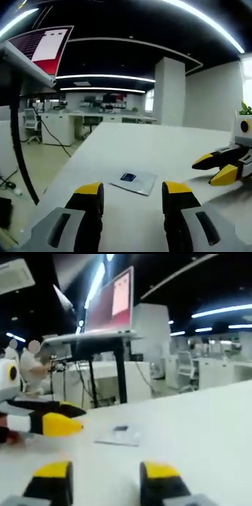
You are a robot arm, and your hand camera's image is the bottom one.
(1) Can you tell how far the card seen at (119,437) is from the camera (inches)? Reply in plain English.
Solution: It's roughly 8.3 inches from the lens.
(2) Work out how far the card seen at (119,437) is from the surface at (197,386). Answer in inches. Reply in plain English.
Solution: It comes to 123.4 inches.
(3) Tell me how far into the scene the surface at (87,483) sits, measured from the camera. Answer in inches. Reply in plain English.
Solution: Maybe 4.7 inches.
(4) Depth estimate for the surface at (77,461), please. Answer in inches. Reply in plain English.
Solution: 6.1 inches, roughly.
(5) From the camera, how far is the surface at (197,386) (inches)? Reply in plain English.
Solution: Depth: 116.8 inches.
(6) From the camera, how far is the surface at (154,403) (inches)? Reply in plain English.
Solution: 14.0 inches, roughly.
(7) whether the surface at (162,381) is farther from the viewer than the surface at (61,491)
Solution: yes
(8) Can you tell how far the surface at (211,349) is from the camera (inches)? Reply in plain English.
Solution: Roughly 169.8 inches from the viewpoint.
